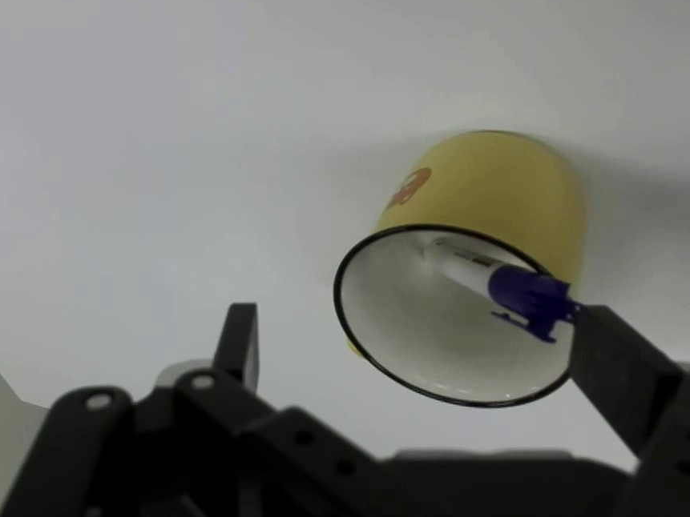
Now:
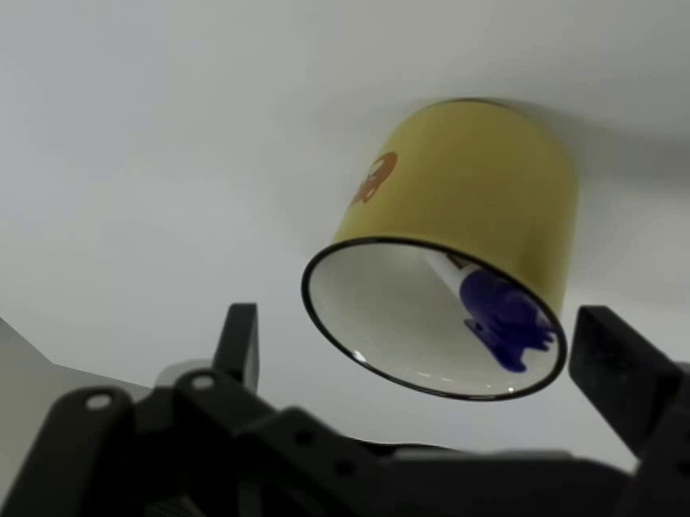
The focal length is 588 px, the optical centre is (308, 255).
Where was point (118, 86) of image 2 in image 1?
[163, 101]
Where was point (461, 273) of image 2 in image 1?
[488, 270]
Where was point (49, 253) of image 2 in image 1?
[50, 272]
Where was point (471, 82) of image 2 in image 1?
[497, 114]
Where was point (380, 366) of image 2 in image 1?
[397, 370]
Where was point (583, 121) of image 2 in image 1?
[594, 156]
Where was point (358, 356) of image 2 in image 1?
[377, 359]
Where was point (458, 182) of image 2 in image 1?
[490, 190]
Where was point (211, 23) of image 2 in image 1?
[266, 47]
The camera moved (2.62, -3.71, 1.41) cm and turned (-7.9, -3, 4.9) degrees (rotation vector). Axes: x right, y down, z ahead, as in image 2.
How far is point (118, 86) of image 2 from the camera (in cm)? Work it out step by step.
In image 1: (163, 101)
Lens distortion: small
Corrected for the turn = (163, 101) rotated by (7.9, 3, -4.9) degrees = (173, 26)
Disparity in y = 26 - 86 = -60 px
Pixels from centre = 26 - 255 = -229 px
Depth = (focal length * move down - pixels from centre * move ahead) / disparity = (588 * (-3.71) - (-229) * 1.41) / (-60) = (-2181.48 - (-322.89)) / (-60) = -1858.59 / (-60) = 31.0 cm
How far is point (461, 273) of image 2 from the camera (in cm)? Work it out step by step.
In image 1: (488, 270)
Lens distortion: small
Corrected for the turn = (488, 270) rotated by (7.9, 3, -4.9) degrees = (521, 171)
Disparity in y = 171 - 273 = -102 px
Pixels from centre = 171 - 255 = -84 px
Depth = (focal length * move down - pixels from centre * move ahead) / disparity = (588 * (-3.71) - (-84) * 1.41) / (-102) = (-2181.48 - (-118.44)) / (-102) = -2063.04 / (-102) = 20.2 cm
